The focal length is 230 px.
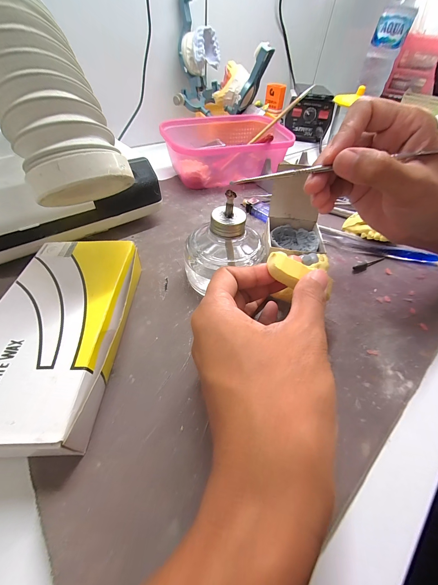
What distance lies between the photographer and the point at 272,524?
7.2 centimetres

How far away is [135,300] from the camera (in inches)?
8.30

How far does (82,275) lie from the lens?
18.5cm

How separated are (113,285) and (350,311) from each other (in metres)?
0.206

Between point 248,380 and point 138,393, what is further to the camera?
point 138,393

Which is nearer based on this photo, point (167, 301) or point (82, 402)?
point (82, 402)

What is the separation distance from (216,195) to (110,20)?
38.0 cm

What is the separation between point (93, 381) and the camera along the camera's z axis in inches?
5.41

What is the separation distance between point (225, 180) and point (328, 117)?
342 millimetres

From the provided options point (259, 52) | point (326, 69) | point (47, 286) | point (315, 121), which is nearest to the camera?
point (47, 286)

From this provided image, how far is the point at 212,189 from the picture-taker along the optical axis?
13.92 inches

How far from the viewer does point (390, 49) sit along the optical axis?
22.78 inches

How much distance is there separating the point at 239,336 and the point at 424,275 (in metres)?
0.260

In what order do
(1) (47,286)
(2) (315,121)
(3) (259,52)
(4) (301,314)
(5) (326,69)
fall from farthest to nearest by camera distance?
(5) (326,69), (2) (315,121), (3) (259,52), (1) (47,286), (4) (301,314)

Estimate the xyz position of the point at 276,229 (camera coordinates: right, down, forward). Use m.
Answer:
(0.063, -0.069, 0.247)

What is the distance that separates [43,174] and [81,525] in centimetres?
18.2

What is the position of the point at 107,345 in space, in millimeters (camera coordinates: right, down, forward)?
(-70, 33, 152)

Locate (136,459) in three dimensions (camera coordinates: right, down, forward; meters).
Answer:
(-0.046, 0.094, 0.138)

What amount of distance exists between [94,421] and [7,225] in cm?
17.4

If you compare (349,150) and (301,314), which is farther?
(349,150)

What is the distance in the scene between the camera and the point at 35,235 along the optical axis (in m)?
0.212

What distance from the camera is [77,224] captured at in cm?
22.9

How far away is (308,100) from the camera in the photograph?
47.8 centimetres
